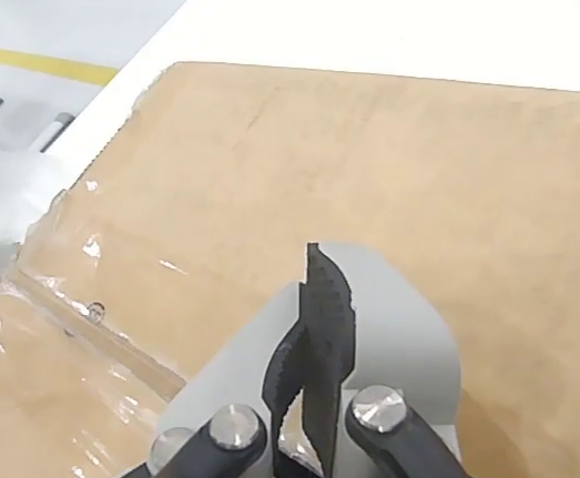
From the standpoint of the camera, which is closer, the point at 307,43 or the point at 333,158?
the point at 333,158

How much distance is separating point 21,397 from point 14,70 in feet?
9.689

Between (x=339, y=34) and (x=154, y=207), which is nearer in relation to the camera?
(x=154, y=207)

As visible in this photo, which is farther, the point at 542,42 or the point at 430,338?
the point at 542,42

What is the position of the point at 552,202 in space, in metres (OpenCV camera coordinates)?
(0.060, -0.009, 0.121)

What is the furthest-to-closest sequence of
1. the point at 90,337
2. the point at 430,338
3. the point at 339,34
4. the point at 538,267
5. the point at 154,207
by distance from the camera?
the point at 339,34 → the point at 154,207 → the point at 90,337 → the point at 538,267 → the point at 430,338

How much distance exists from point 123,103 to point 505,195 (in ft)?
1.882

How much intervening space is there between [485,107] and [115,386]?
0.425ft

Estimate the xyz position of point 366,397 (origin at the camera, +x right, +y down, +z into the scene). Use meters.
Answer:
(0.011, 0.025, 0.082)

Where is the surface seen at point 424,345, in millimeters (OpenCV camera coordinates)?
(22, 18, 90)

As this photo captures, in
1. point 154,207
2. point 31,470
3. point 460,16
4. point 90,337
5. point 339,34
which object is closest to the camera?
point 31,470

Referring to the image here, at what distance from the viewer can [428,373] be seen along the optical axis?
8.9 cm

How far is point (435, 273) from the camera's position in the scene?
12.5 centimetres

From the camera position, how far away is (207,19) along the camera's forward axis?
2.152ft

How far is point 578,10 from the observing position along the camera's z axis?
388mm

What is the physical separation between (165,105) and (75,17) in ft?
9.453

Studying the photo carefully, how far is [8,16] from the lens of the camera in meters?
3.253

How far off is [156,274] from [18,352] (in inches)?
2.12

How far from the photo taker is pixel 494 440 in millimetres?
98

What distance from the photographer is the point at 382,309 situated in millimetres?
94

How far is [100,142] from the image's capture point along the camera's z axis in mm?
601

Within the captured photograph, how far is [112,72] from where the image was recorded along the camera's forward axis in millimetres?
2194

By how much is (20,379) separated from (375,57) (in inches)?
15.51
